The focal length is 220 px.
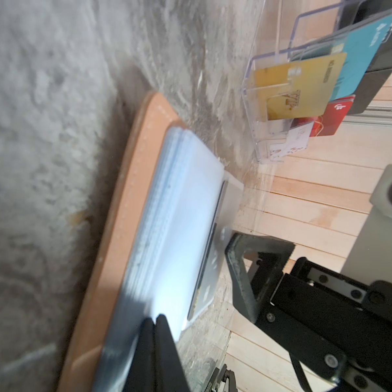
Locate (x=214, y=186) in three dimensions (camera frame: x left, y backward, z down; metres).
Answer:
(-0.008, -0.122, -0.004)

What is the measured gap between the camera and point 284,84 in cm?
19.4

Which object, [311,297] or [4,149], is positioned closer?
[4,149]

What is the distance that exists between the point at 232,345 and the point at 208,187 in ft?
2.72

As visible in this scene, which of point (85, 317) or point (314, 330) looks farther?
point (314, 330)

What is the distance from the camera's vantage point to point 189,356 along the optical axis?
0.741ft

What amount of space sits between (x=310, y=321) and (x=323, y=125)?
0.723 ft

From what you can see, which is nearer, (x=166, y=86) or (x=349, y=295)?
(x=166, y=86)

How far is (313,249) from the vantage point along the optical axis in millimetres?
769

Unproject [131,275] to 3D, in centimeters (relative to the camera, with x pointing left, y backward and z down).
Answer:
(2.2, -7.1, 2.5)

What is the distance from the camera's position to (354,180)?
77.3 centimetres

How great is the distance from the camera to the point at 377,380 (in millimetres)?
149

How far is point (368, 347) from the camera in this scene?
0.15 metres

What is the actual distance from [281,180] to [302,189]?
6.7 centimetres

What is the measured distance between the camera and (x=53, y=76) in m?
0.04

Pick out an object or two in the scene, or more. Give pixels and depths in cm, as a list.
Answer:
- black card [204,270]: 14.6 cm
- tan cover [119,217]: 6.2 cm

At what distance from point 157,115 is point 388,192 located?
0.17 metres

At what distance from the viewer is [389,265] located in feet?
0.56
